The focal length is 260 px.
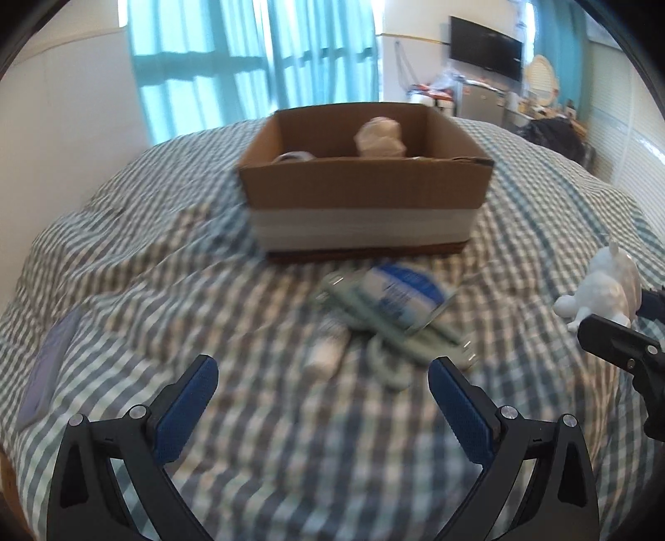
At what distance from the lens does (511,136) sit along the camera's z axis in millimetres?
436

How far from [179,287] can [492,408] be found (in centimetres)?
25.4

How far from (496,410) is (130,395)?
211 millimetres

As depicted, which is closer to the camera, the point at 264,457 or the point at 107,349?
the point at 264,457

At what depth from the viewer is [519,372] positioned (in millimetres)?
139

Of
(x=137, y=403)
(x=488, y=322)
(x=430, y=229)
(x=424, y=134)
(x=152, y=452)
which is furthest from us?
(x=424, y=134)

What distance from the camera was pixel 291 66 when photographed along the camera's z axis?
5.125 ft

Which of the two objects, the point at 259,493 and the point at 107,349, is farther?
the point at 107,349

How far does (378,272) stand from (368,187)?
0.069m

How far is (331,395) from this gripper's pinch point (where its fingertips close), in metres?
0.040

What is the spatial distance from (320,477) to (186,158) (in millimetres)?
593

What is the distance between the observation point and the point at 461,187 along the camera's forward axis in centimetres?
17.8

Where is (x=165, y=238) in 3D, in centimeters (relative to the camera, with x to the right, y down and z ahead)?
(-19.2, -5.8, 26.7)

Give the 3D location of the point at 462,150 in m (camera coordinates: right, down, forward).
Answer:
(0.146, -0.142, 0.212)

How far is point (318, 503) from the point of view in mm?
108

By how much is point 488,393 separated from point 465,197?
157 millimetres

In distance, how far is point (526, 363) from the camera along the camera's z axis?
5.54 inches

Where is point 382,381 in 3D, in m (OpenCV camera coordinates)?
(0.039, 0.061, 0.154)

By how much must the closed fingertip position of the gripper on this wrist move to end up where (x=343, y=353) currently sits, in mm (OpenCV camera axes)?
(15, 12, 43)

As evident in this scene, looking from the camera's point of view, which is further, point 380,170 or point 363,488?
point 380,170

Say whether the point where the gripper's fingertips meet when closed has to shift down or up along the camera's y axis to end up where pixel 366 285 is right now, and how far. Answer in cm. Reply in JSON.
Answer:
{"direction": "up", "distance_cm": 3.5}

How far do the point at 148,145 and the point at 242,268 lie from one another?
0.745 m

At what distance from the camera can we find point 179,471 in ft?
0.371

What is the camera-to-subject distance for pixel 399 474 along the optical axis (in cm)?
11.2

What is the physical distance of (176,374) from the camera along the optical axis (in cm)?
17.3

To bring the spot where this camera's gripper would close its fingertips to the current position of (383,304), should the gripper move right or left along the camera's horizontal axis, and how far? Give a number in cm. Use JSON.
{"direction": "right", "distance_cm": 3.9}

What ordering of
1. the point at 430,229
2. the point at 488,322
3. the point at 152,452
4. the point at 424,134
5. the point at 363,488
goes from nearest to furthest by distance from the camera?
the point at 152,452, the point at 363,488, the point at 488,322, the point at 430,229, the point at 424,134
